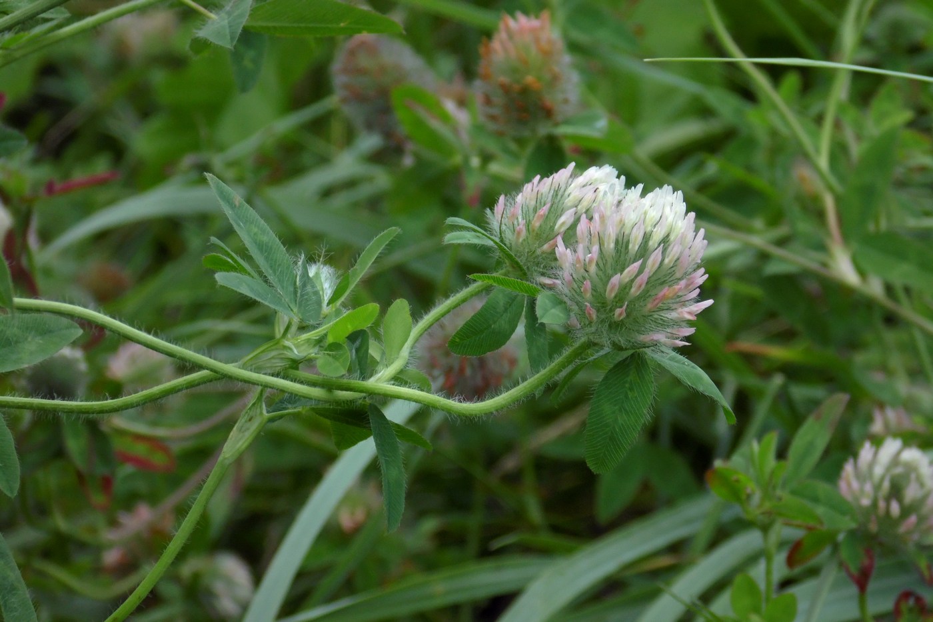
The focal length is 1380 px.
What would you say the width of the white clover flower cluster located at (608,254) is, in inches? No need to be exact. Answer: 1 inch.
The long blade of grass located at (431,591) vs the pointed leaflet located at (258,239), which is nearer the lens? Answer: The pointed leaflet.
